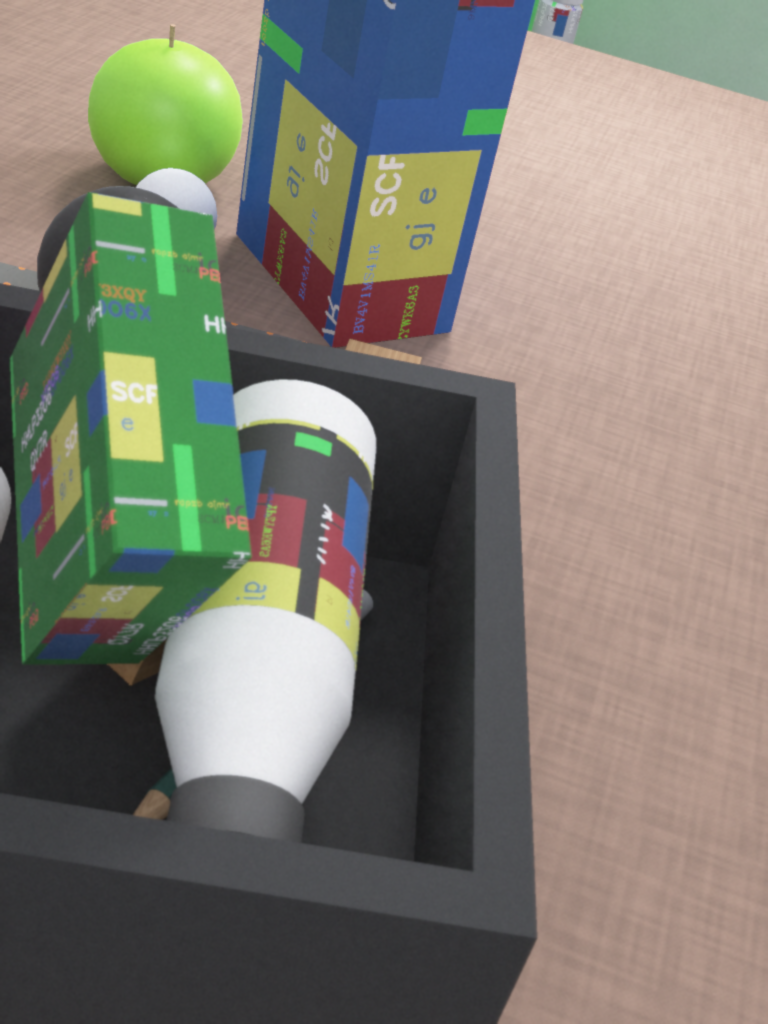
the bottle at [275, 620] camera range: 11.2 in
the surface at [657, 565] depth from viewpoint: 18.2 in
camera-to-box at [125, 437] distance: 9.9 in
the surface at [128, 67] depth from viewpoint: 22.7 in
